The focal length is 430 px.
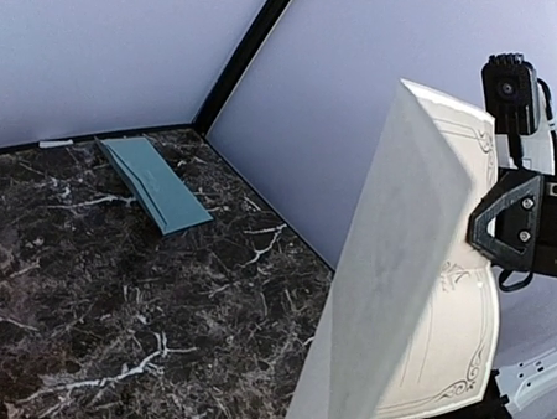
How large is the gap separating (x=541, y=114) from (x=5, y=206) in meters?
0.59

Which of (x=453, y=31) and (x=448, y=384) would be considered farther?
(x=453, y=31)

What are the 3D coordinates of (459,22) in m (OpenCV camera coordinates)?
(0.307, -0.324, 0.638)

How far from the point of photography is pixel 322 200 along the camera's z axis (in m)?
0.85

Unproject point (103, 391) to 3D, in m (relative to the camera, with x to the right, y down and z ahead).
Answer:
(-0.185, 0.186, 0.390)

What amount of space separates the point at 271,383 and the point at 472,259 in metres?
0.37

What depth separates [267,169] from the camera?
2.966 feet

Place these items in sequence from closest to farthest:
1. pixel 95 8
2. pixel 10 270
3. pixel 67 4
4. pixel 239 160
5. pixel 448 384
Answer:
pixel 448 384, pixel 10 270, pixel 67 4, pixel 95 8, pixel 239 160

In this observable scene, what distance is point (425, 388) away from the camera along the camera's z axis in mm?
217

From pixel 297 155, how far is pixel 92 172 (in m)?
0.41

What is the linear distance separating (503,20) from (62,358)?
795mm

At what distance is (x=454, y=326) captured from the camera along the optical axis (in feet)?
0.71

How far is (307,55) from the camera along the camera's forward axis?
80.4 centimetres

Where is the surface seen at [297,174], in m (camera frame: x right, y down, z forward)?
(0.039, -0.072, 0.868)

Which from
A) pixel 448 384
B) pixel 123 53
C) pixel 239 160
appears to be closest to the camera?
pixel 448 384

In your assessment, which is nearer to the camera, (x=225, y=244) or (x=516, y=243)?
(x=516, y=243)

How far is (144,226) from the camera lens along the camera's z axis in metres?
0.60

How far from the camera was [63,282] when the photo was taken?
0.46 metres

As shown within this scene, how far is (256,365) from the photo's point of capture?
1.738ft

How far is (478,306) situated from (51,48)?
60.2cm

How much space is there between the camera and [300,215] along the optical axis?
0.88m

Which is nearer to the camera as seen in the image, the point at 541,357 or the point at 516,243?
the point at 516,243

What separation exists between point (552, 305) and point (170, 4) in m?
0.85
